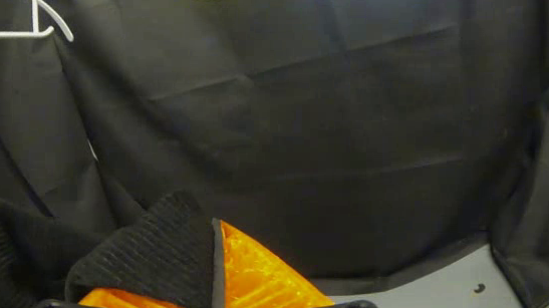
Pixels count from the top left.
For the spot at pixel x=66, y=305 and the spot at pixel x=298, y=227, whose distance to the camera is larger?
The spot at pixel x=298, y=227
For the spot at pixel x=378, y=296 and the spot at pixel x=434, y=16, whose distance to the camera is larger?
The spot at pixel x=378, y=296
For the spot at pixel x=304, y=89 and the spot at pixel x=212, y=287, whose distance to the camera is larger?
The spot at pixel x=304, y=89
So how far away from us is the spot at pixel x=264, y=85 in this picture? Measure in centimetres.
82.4 centimetres
how far the spot at pixel x=434, y=16 from the spot at pixel x=378, y=296
Measure in centimetres.
106.0 centimetres
